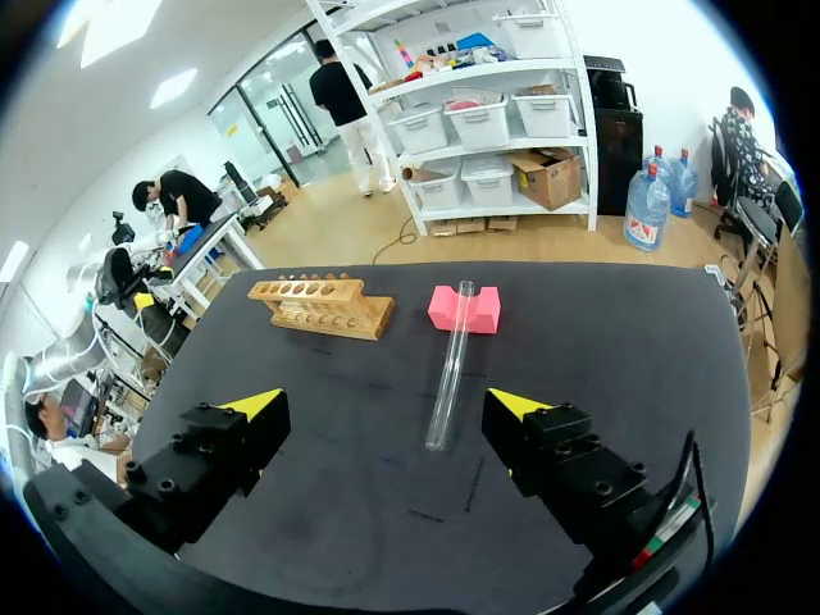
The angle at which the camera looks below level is 46°.
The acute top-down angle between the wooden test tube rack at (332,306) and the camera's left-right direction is 13°.
